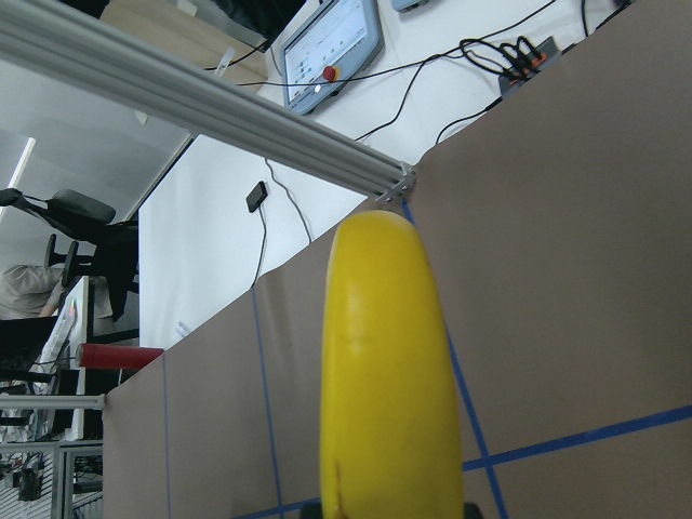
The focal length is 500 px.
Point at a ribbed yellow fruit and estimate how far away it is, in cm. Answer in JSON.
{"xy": [390, 443], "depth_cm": 12.8}
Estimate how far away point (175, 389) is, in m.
1.143
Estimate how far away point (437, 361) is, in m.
0.139
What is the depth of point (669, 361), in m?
0.450
